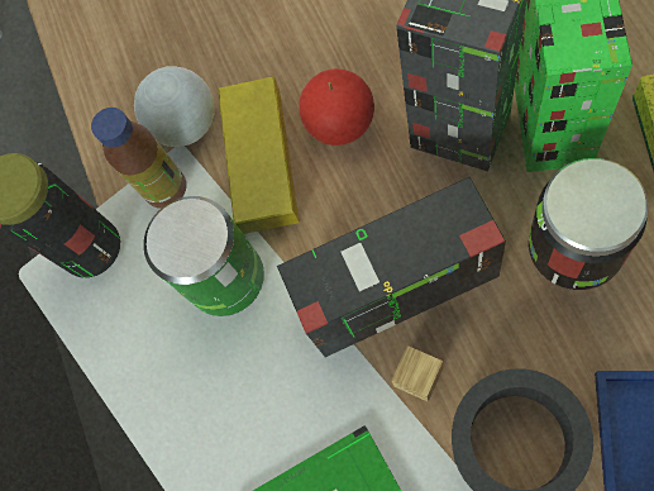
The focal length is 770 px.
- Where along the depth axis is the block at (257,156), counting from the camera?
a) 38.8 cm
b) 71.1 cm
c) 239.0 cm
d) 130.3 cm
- b) 71.1 cm
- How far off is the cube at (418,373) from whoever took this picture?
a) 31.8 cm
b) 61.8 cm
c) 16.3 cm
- b) 61.8 cm
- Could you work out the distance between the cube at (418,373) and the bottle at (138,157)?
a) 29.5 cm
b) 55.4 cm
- a) 29.5 cm
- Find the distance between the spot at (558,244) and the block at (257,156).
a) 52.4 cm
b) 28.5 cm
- b) 28.5 cm
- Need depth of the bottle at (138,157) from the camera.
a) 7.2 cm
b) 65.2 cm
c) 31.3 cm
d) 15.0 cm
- b) 65.2 cm
